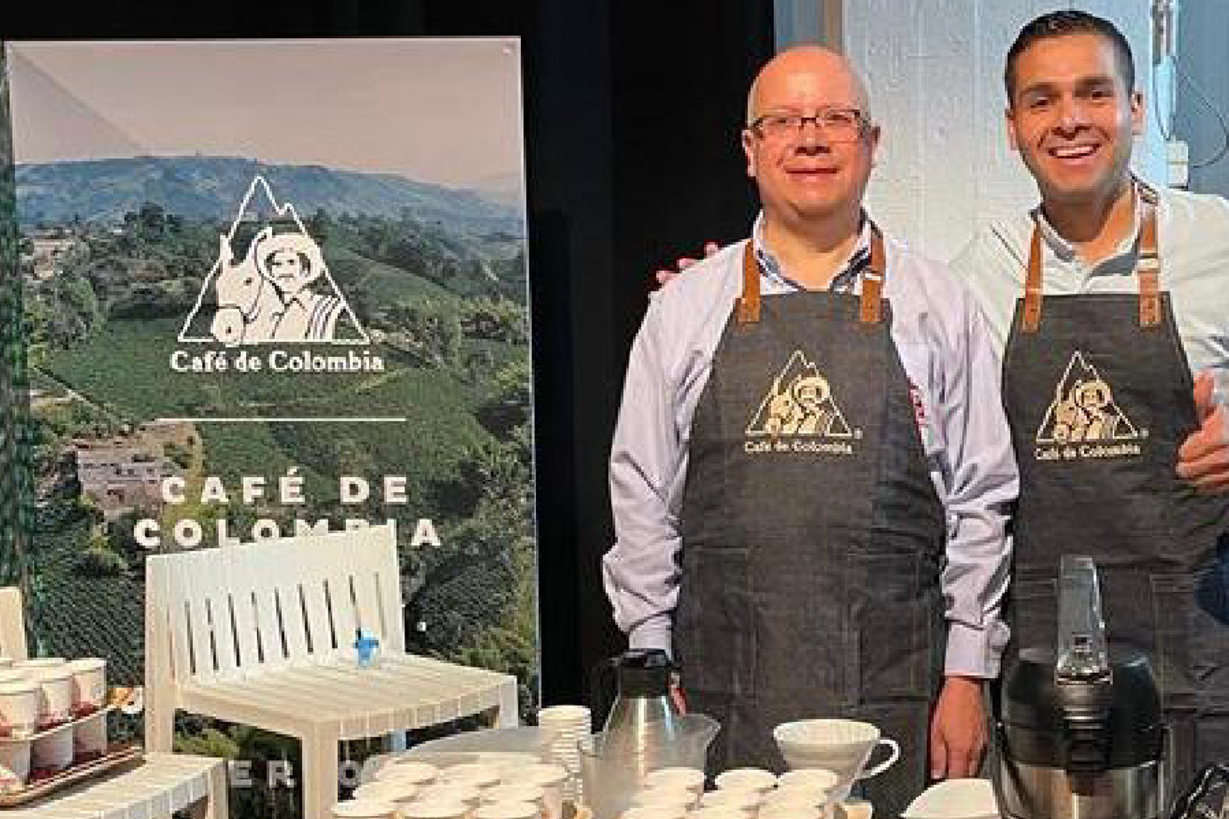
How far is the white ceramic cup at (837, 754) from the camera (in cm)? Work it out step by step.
Opposite edges: (773, 739), (903, 753)
True span ~ 13.3 cm
Span in the image = sqrt((903 - 773)**2 + (753 - 739)**2) = 131 px
Focal length ~ 1780 px
Distance from the camera = focal length * true span / span in the image = 1780 * 13.3 / 131 = 180.7 cm
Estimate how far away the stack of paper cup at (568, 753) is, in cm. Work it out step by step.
Opposite edges: (574, 705), (577, 796)
True span ~ 10.0 cm
Span in the image = sqrt((577 - 574)**2 + (796 - 705)**2) = 91 px
Distance from the camera = focal length * true span / span in the image = 1780 * 10.0 / 91 = 195.6 cm
